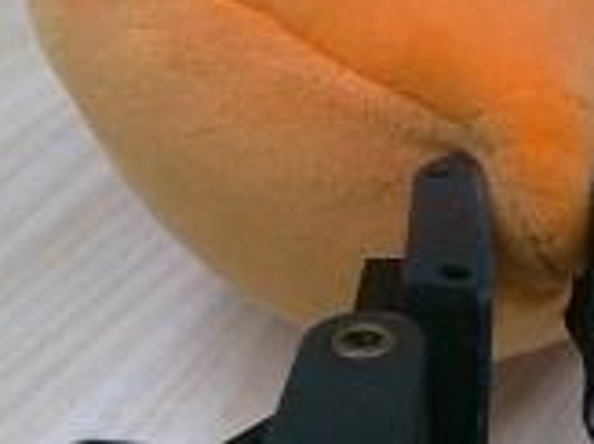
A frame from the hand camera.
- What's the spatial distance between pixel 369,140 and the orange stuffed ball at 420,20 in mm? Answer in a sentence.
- The straight-line distance between pixel 369,140 and the orange stuffed ball at 420,20 is 15 millimeters.
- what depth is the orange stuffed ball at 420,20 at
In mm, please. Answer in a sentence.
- Measured from the camera, the orange stuffed ball at 420,20 is 89 millimeters away.
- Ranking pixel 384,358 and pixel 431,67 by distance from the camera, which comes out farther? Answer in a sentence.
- Of pixel 384,358 and pixel 431,67, the more remote from the camera is pixel 431,67.
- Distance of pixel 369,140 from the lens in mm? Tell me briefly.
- The camera sees pixel 369,140 at a depth of 93 millimeters.
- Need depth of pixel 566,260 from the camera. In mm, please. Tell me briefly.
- The scene depth at pixel 566,260 is 85 millimeters.
